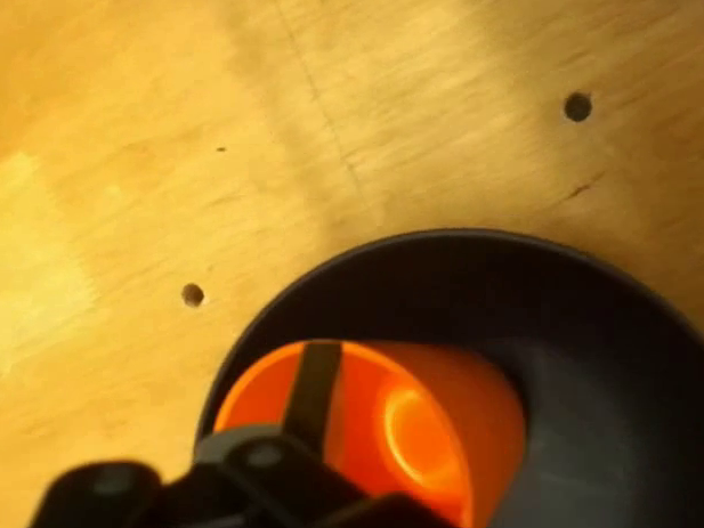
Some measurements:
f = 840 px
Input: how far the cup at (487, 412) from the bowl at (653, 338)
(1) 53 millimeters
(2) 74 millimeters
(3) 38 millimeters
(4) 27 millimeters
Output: 1
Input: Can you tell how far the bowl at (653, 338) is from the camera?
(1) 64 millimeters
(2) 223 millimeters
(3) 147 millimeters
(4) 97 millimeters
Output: 2
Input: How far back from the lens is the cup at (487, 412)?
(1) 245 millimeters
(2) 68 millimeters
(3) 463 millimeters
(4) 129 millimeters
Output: 1
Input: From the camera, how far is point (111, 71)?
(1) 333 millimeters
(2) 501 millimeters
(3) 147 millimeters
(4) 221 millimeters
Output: 1
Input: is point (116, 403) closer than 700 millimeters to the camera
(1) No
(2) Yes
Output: 2
